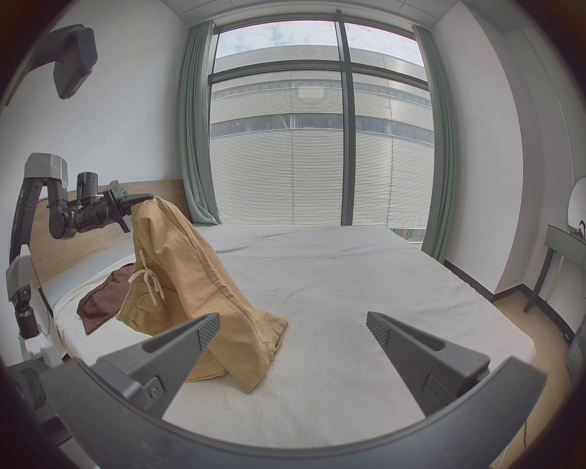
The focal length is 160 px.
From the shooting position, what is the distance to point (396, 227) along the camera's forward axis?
142.1 centimetres

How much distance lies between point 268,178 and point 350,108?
1.006 metres

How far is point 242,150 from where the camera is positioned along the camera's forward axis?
1.365 meters

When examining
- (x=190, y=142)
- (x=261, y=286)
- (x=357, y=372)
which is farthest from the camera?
(x=190, y=142)

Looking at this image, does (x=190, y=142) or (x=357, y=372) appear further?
(x=190, y=142)

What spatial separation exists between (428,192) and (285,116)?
1.616 meters

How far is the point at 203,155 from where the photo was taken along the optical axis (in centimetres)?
126.1

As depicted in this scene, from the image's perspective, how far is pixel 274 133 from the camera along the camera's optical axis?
1325mm

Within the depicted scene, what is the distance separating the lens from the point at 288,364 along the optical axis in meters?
0.288

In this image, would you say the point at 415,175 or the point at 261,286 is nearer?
the point at 261,286

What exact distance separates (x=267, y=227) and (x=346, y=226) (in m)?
0.709

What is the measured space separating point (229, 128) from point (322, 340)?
5.766 ft

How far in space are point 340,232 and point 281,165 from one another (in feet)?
2.702

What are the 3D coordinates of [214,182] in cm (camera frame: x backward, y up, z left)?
(-143.8, 52.0, 78.7)

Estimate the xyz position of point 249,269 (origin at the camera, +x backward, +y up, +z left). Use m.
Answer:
(-0.696, -0.157, 0.198)

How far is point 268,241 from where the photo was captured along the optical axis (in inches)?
40.62

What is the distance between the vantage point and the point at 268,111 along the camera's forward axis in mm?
1265

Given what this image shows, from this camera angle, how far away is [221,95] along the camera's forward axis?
47.76 inches

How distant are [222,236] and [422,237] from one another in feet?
6.442

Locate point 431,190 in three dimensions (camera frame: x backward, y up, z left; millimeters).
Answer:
(-1272, 452, -1424)

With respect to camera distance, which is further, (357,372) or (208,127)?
(208,127)

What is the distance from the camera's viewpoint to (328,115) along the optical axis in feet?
4.177

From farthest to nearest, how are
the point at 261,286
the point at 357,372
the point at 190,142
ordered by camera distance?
the point at 190,142 > the point at 261,286 > the point at 357,372
